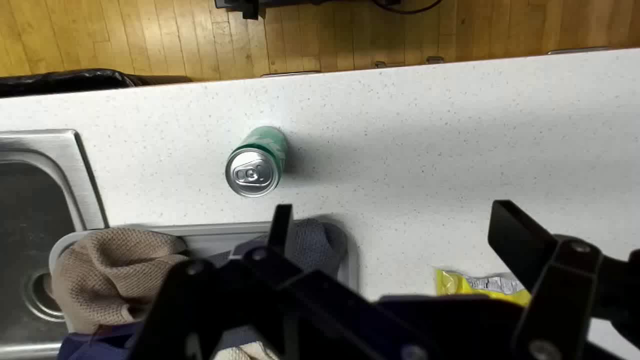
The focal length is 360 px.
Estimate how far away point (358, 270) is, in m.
0.52
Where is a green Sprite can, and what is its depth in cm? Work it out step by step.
Position in the image: (254, 168)
Edges: (239, 145), (279, 181)
Apparent size = √((279 - 239)² + (181 - 145)²) = 54 px
True size ≈ 5.4 cm
Depth = focal length · true size / apparent size = 360 · 5.4 / 54 = 36.0 cm
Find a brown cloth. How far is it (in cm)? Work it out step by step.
Position in the image: (112, 268)
Edges: (53, 293), (185, 256)
Apparent size = √((185 - 53)² + (293 - 256)²) = 137 px
True size ≈ 17.3 cm
Depth = focal length · true size / apparent size = 360 · 17.3 / 137 = 45.5 cm
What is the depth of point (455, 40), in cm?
128.9
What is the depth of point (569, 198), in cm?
49.2
